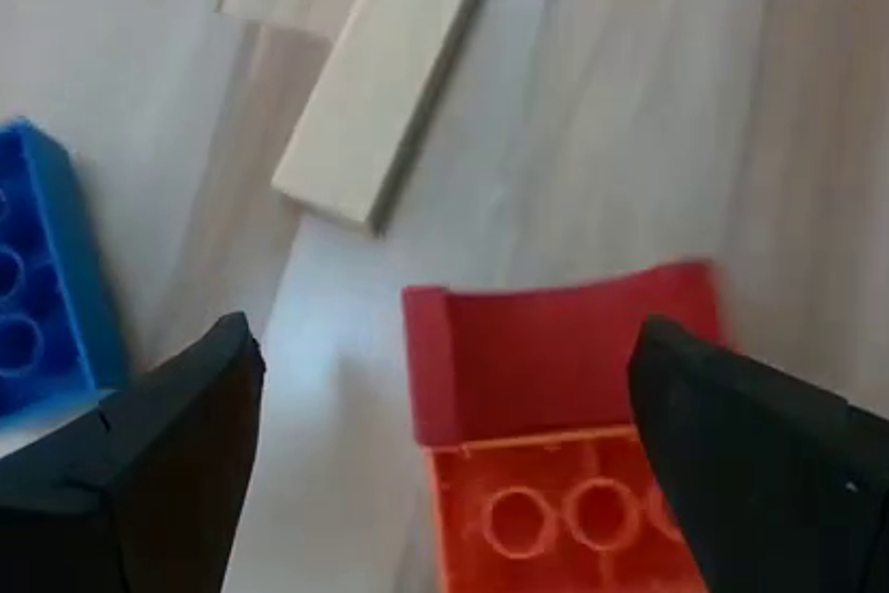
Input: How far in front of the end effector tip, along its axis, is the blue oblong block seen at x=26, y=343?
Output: 1.3 inches ahead.
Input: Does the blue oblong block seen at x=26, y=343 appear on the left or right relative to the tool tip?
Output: I'm going with left.
